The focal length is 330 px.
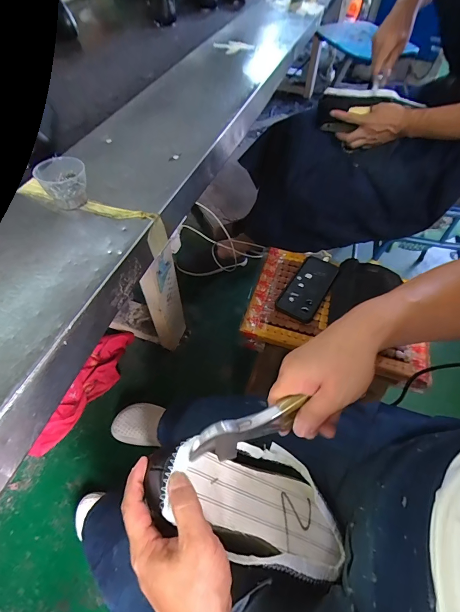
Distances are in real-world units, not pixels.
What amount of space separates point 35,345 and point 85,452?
749 mm

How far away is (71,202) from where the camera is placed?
466 millimetres

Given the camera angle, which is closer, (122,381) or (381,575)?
(381,575)

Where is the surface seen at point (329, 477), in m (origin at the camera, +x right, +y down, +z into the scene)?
(0.128, 0.221, 0.424)

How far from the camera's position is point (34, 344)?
1.153ft

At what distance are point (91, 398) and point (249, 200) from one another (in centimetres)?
102.2

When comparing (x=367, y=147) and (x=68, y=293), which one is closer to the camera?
(x=68, y=293)

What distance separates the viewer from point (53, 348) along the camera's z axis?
0.345m

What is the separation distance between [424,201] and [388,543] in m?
0.770

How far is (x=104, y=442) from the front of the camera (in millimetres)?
976

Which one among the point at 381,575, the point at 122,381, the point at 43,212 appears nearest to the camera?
the point at 381,575

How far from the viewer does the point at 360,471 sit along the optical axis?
1.358 feet

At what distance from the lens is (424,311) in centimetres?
30.9

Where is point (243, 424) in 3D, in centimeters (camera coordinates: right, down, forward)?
(1.3, 11.2, 31.0)

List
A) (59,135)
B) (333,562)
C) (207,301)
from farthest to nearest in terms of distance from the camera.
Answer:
(207,301)
(59,135)
(333,562)

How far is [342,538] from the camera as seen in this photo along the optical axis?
15.54 inches

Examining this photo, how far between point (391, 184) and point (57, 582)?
4.120ft

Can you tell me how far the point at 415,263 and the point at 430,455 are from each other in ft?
4.442

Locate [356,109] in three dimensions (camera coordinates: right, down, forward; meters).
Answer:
(0.341, -0.531, 0.874)

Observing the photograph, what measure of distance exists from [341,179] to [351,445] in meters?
0.691

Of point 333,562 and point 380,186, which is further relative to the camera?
point 380,186

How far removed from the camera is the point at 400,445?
1.338 ft

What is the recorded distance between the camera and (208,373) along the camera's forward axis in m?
1.131
